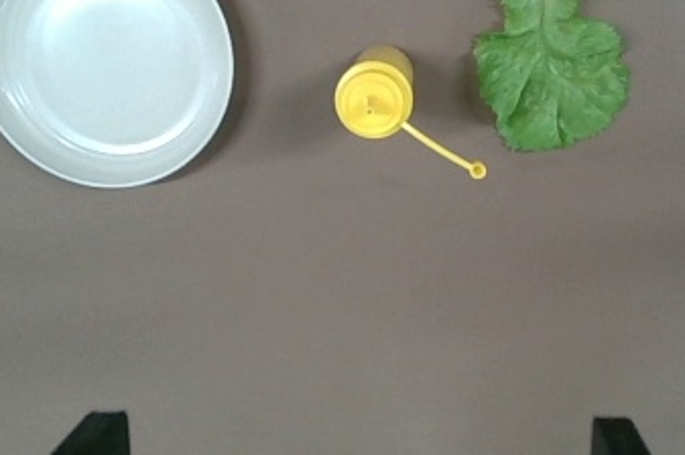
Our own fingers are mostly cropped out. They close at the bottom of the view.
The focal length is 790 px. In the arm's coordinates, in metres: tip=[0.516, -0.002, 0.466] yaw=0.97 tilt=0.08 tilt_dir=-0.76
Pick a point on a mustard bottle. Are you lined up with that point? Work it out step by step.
Mustard bottle: pixel (375, 94)
Spot straight below the gripper: (407, 111)
Error right in the image ≈ -0.016 m
Error up in the image ≈ 0.033 m
Image right, in the arm's axes = (cos(yaw), sin(yaw)) = (cos(0.97), sin(0.97)) = (0.565, 0.825)
Image up, in the arm's axes = (-sin(yaw), cos(yaw)) = (-0.825, 0.565)
Move = error right × image right + error up × image up = -0.016 × (0.565, 0.825) + 0.033 × (-0.825, 0.565) = (-0.036, 0.005) m
Target = tip + move = (0.516, -0.002) + (-0.036, 0.005) = (0.480, 0.003) m
Length of the move = √((-0.036)² + 0.005²) = 0.036 m
Lined up (within 0.02 m)? 0.036 ≥ 0.02, so no
